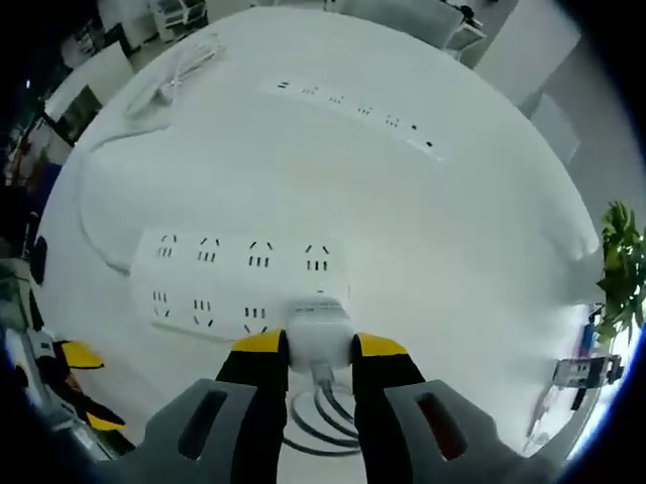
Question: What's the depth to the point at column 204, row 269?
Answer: About 0.159 m.

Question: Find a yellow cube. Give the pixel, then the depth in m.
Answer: Yellow cube not found.

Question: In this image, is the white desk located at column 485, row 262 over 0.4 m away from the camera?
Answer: No.

